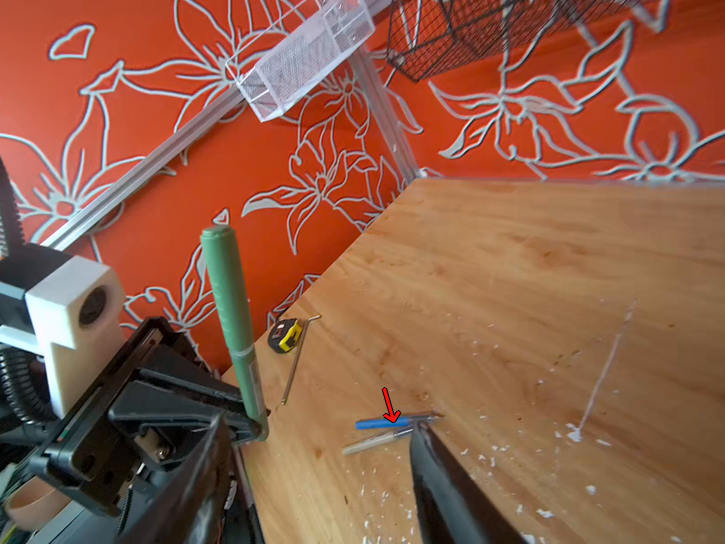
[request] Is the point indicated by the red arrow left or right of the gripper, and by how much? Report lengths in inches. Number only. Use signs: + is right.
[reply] 4.0
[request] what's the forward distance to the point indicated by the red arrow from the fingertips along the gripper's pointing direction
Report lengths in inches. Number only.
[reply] 8.4
